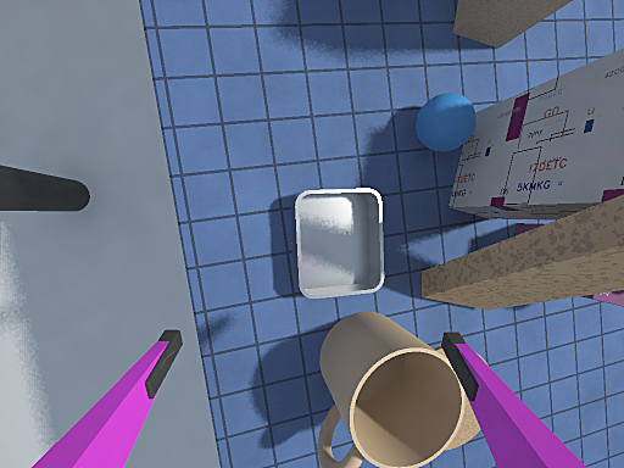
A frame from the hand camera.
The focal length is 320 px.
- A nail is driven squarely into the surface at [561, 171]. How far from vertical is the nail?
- ~90°
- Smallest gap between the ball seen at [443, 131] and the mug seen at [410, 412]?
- ~13.7 cm
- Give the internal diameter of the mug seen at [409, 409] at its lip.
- ~7.2 cm
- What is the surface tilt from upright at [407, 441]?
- ~0°
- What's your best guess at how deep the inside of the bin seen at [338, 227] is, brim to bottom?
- ~2.0 cm
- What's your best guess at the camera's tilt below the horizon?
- ~77°
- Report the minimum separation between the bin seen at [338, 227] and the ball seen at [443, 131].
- ~5.6 cm
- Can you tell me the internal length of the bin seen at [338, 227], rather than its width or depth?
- ~7.3 cm
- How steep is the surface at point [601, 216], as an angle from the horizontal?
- ~90°
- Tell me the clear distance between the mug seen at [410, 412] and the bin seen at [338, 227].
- ~2.1 cm
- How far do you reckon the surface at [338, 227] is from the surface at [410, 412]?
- ~14.8 cm
